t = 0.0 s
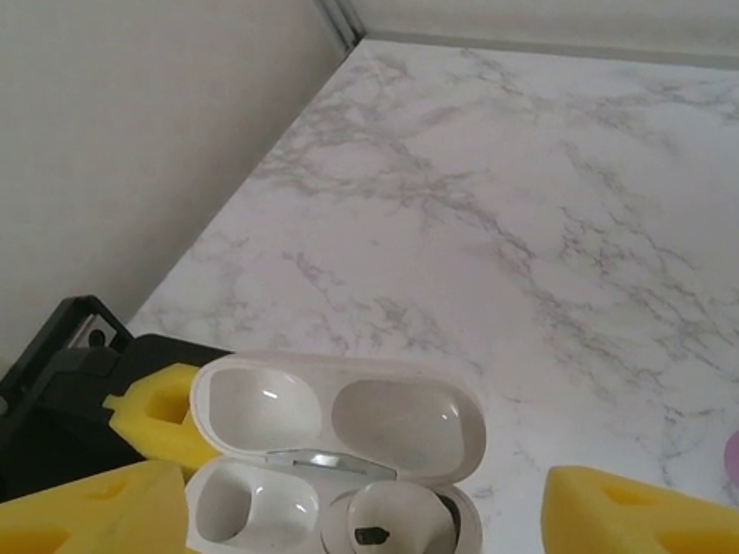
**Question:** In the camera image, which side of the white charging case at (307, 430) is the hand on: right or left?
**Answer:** right

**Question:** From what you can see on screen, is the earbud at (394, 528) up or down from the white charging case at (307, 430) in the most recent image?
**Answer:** down

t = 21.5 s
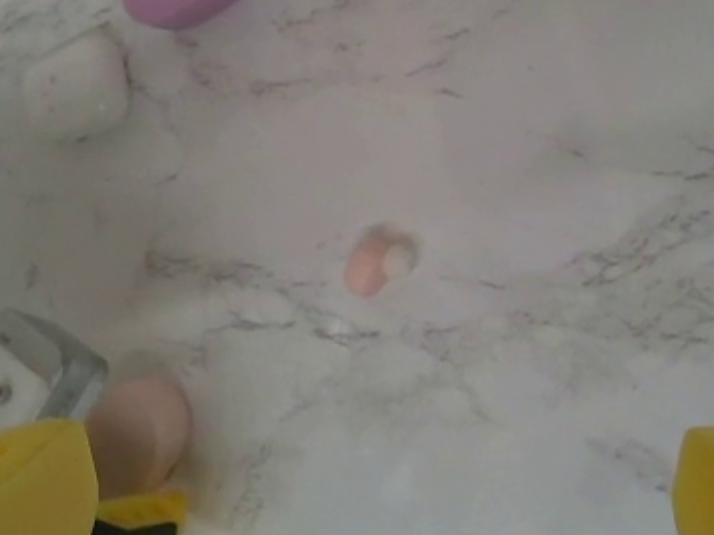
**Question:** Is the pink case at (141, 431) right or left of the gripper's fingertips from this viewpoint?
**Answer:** left

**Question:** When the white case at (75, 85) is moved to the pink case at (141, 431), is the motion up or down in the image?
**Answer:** down

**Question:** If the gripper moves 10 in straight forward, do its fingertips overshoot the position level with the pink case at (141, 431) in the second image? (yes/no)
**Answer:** Yes.

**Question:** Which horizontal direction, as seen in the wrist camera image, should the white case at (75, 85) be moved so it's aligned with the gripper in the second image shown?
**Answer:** right

